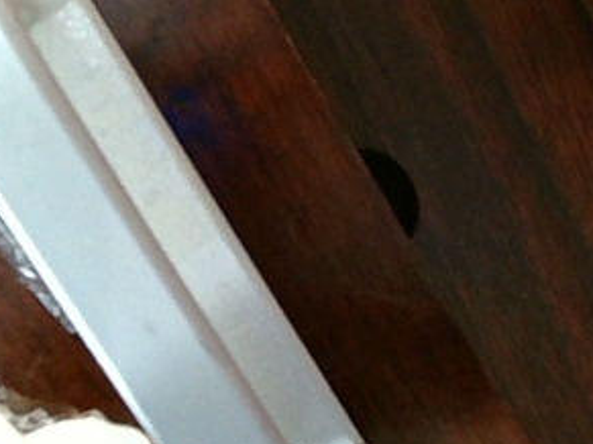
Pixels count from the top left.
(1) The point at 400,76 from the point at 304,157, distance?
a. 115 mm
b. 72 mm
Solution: a.
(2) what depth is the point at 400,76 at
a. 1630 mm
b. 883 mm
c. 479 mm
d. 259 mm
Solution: d.
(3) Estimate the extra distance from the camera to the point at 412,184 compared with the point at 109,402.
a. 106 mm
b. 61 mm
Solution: a.
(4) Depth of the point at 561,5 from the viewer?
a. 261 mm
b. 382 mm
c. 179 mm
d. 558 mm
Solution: a.
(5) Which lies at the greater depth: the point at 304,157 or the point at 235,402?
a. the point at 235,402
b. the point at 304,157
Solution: b.
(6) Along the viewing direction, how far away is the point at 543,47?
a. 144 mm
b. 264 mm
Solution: b.
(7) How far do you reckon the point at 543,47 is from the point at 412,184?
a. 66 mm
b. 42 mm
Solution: a.
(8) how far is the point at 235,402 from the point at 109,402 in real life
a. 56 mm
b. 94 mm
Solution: a.
